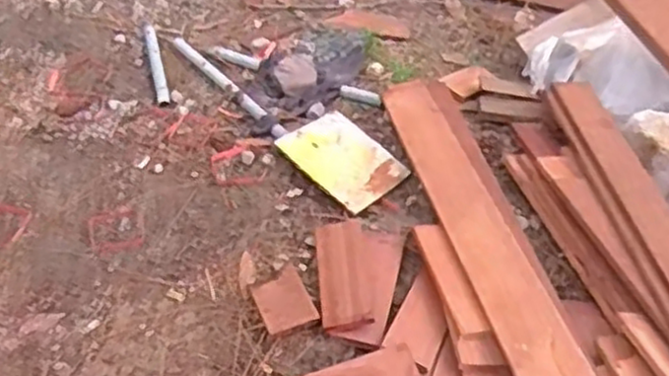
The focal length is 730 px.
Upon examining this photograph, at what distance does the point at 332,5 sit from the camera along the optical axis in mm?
1496

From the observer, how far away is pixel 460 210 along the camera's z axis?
3.353ft

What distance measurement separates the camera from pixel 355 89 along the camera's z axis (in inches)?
49.73

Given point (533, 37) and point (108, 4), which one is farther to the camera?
point (108, 4)

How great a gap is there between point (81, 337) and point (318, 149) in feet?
1.47

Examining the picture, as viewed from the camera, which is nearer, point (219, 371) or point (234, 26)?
point (219, 371)

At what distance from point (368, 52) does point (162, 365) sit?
2.316 ft

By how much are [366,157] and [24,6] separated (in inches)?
31.09

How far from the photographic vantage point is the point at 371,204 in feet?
3.55

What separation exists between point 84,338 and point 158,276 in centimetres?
12.5

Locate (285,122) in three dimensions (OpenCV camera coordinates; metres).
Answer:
(-0.081, -0.106, 1.210)

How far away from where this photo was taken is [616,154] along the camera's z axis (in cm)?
104.5

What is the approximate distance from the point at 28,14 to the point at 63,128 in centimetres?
36.3

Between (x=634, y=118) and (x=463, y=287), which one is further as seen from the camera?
(x=634, y=118)

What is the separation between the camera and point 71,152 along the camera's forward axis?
45.60 inches

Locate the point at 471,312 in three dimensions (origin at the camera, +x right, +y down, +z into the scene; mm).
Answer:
(170, 154, 899)

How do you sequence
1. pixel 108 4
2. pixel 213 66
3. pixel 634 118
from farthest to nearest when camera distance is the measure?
pixel 108 4
pixel 213 66
pixel 634 118

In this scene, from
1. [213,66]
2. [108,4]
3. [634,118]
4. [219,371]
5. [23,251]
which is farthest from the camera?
[108,4]

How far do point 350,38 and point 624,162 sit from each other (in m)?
0.56

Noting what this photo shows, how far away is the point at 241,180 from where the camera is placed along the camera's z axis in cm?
112.4

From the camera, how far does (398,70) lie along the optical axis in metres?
1.34

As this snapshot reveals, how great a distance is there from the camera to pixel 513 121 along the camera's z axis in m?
1.23

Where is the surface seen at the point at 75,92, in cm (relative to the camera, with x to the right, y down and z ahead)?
(-44.6, -16.4, 127.2)
